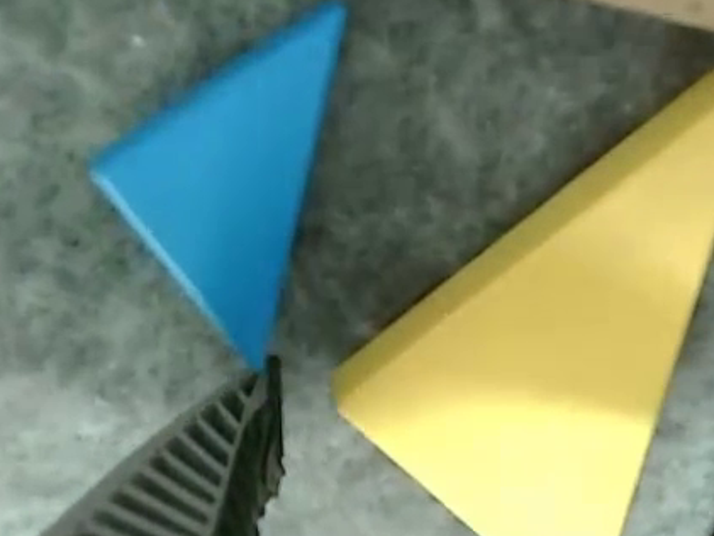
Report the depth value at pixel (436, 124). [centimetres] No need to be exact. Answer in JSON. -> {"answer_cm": 10}
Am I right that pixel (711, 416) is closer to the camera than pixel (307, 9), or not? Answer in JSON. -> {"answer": false}
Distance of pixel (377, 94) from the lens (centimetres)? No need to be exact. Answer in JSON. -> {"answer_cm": 9}
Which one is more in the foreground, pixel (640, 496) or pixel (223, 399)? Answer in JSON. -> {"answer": "pixel (223, 399)"}
